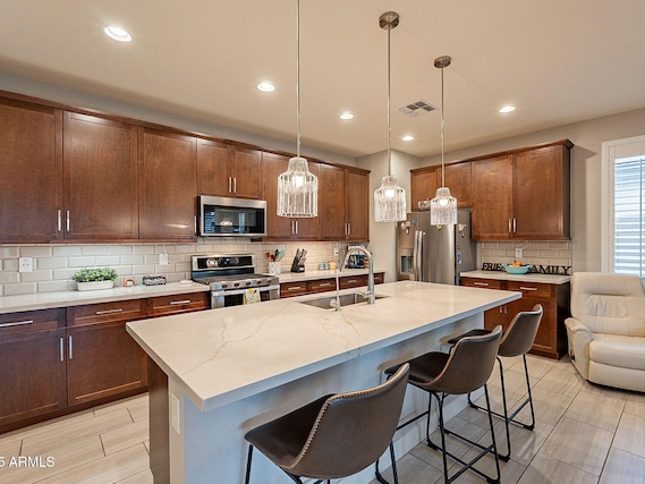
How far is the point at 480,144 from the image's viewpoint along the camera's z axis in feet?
15.6

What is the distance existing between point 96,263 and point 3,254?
0.63m

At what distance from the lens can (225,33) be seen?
225 cm

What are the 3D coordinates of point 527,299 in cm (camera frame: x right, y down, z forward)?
(239, 67, 377)

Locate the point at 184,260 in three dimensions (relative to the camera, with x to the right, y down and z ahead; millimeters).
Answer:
(-1518, 200, 3743)

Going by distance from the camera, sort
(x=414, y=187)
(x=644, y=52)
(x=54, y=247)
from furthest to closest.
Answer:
1. (x=414, y=187)
2. (x=54, y=247)
3. (x=644, y=52)

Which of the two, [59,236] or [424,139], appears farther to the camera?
[424,139]

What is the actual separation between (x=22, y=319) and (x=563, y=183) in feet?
17.3

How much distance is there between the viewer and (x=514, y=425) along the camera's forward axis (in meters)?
2.37

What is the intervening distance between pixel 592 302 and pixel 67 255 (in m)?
5.13

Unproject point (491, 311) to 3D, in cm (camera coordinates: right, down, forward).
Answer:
(216, 88, 416)

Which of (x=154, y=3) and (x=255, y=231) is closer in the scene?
(x=154, y=3)

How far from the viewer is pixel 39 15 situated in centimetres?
210

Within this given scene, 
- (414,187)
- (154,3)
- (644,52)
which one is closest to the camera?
(154,3)

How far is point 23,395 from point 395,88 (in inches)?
150

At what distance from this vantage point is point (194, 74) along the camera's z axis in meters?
2.80

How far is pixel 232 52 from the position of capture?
2.47 meters

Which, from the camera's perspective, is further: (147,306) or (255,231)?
(255,231)

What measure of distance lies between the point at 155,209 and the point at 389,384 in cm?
297

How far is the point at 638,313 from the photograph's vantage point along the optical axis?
10.3ft

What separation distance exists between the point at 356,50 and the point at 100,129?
230cm

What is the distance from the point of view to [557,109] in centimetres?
345

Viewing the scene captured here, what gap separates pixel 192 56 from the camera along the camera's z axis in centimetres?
252
